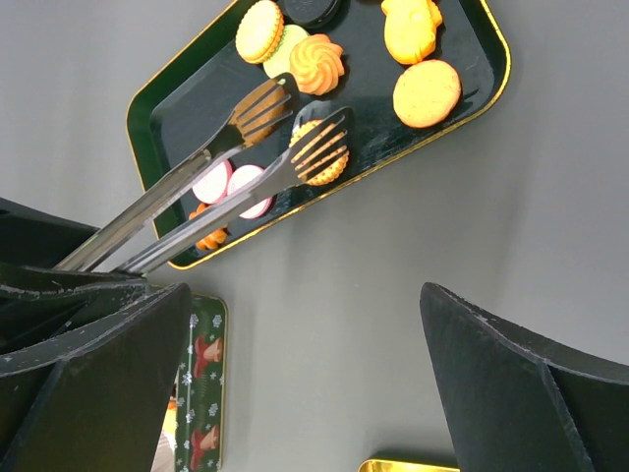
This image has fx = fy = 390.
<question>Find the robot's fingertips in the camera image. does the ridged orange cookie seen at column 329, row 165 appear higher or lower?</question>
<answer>The ridged orange cookie seen at column 329, row 165 is higher in the camera image.</answer>
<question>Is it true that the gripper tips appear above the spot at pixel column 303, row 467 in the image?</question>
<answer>Yes.</answer>
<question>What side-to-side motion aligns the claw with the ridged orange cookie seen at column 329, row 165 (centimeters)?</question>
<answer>Probably 1.5 centimeters to the right.</answer>
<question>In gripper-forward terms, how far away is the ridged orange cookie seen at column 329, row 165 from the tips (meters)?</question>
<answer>0.128 meters or so.</answer>
